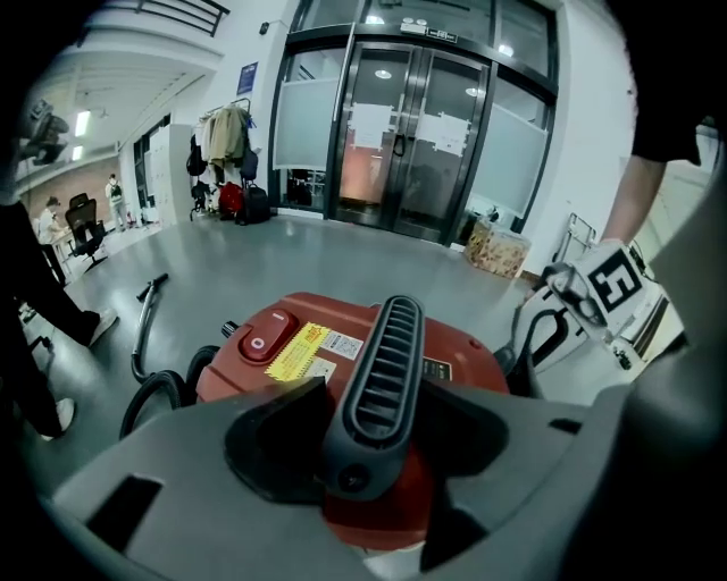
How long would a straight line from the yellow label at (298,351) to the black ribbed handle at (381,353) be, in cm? 7.8
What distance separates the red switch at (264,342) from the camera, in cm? 12.5
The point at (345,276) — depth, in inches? 45.2
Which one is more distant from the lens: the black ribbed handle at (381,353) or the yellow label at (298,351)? yellow label
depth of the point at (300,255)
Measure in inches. 50.7
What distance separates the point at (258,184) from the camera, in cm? 195.5
